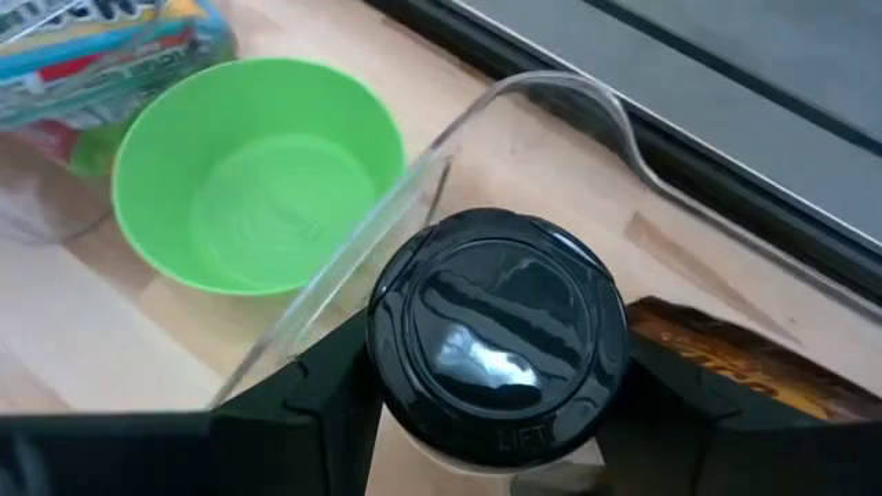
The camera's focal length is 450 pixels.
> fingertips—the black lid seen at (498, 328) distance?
Distance is 1.4 in.
